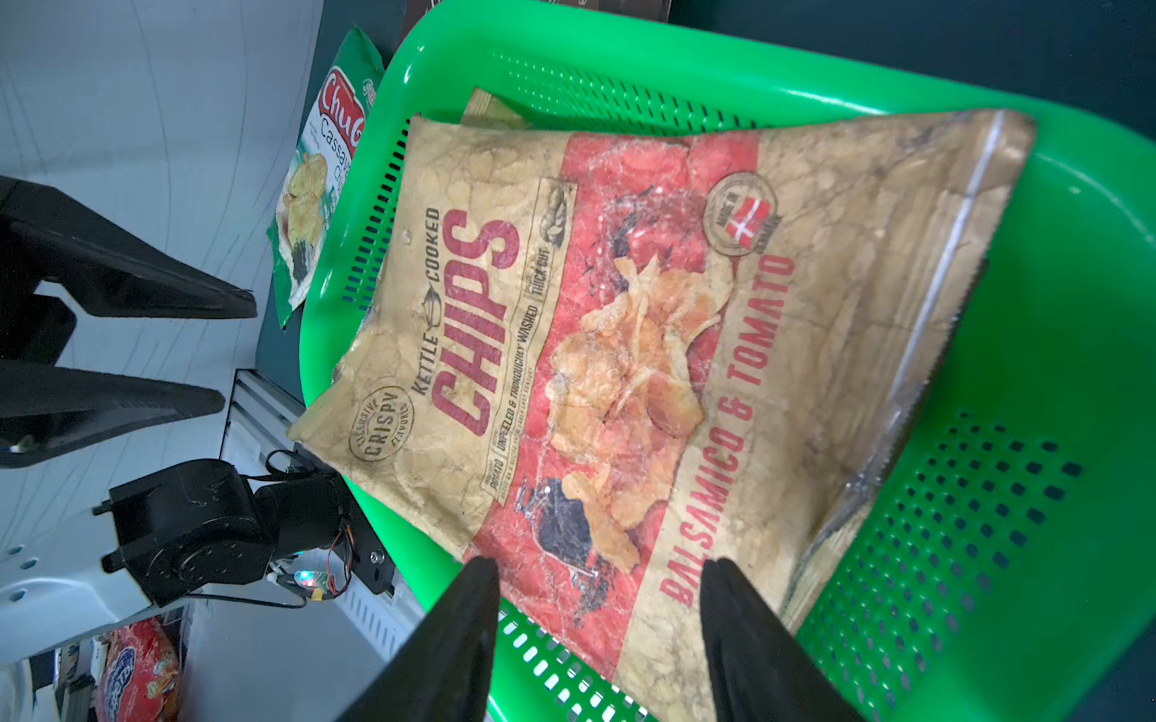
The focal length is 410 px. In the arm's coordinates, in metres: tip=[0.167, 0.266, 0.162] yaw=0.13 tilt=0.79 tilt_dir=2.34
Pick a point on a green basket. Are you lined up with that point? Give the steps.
Green basket: at (989, 595)
Where the gripper would land, going straight down: (691, 515)
Offset right in the picture: about 0.085 m
Offset up in the picture: about -0.010 m
Picture right, in the arm's axes = (cos(yaw), sin(yaw)) = (cos(0.13), sin(0.13)) = (0.992, 0.130)
Picture up, in the arm's axes = (-sin(yaw), cos(yaw)) = (-0.130, 0.992)
Move = offset right * picture right + offset up * picture up = 0.085 * (0.992, 0.130) + (-0.010) * (-0.130, 0.992) = (0.086, 0.001) m
New position = tip + move = (0.167, 0.266) + (0.086, 0.001) = (0.253, 0.267) m
Distance to move = sqrt(0.086^2 + 0.001^2) = 0.086 m
Lined up (within 0.02 m)? 0.086 >= 0.02, so no
